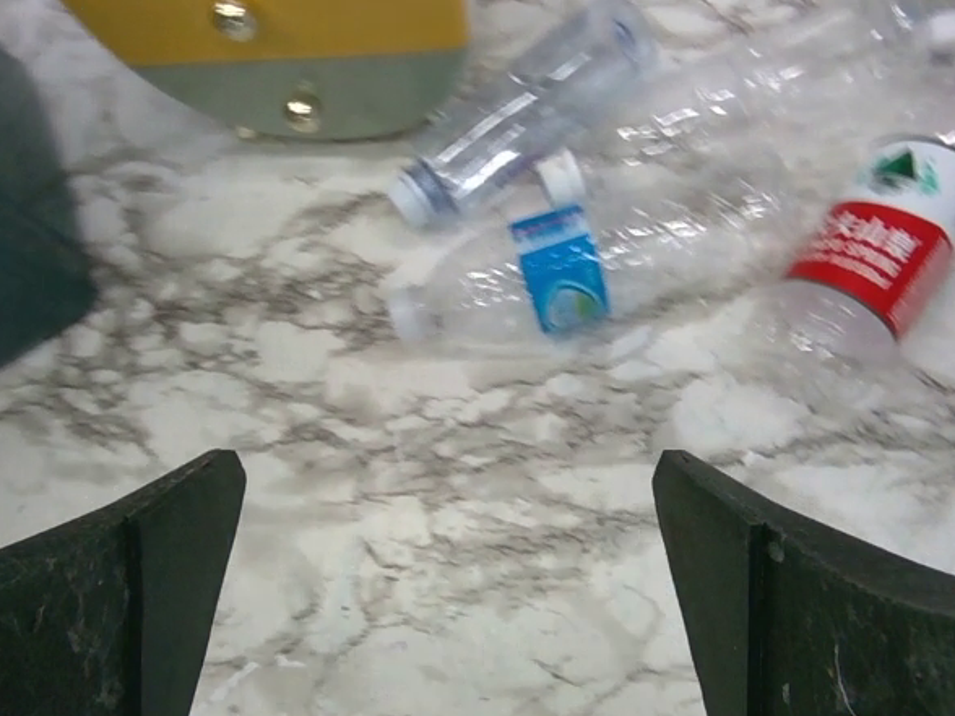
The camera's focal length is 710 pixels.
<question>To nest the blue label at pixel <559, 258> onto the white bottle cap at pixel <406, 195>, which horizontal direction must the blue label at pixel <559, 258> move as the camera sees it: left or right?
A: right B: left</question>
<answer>B</answer>
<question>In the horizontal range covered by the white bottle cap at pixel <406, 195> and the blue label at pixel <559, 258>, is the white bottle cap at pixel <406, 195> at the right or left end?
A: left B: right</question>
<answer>A</answer>
